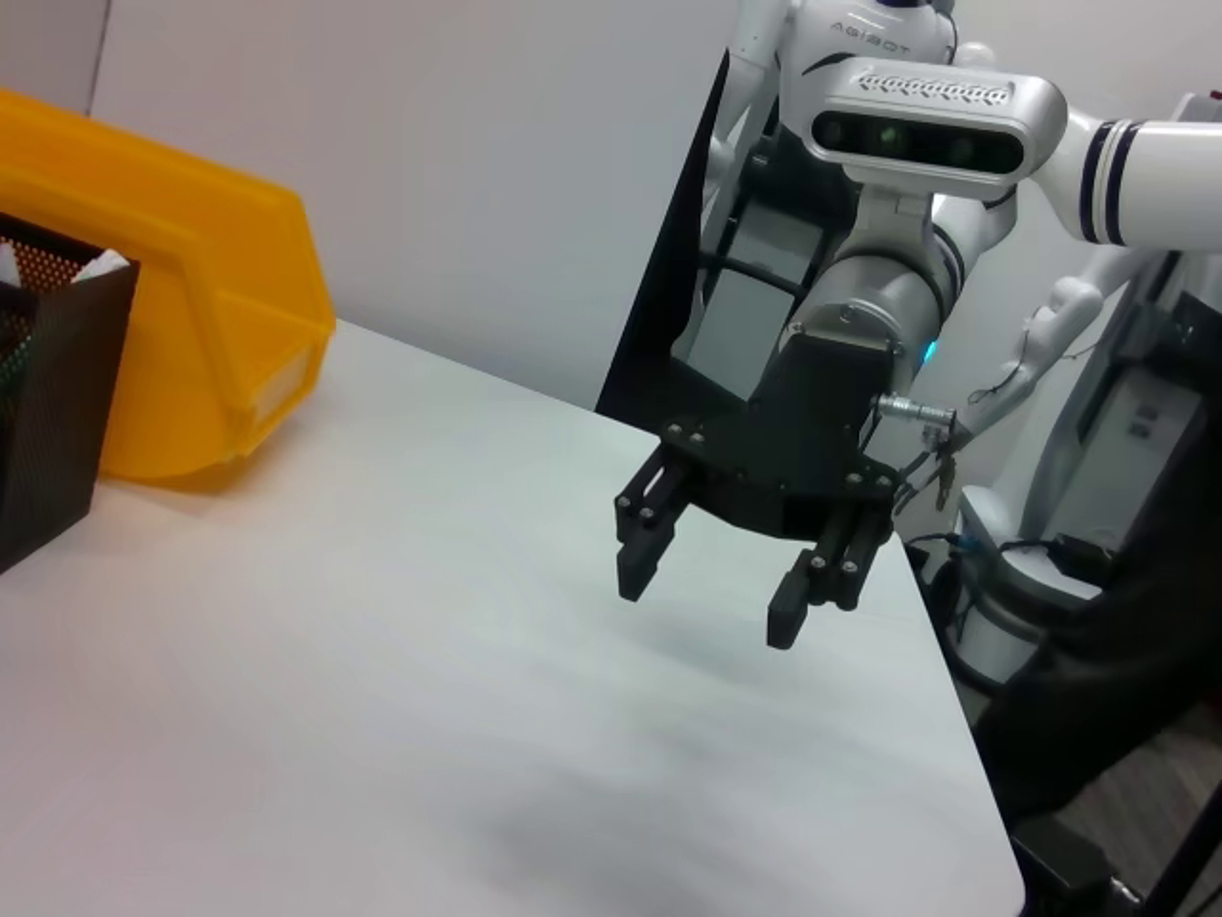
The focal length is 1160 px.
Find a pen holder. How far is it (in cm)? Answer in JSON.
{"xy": [62, 325], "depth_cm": 40.3}
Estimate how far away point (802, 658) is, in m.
0.579
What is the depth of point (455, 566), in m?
0.544
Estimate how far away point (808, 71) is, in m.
2.246
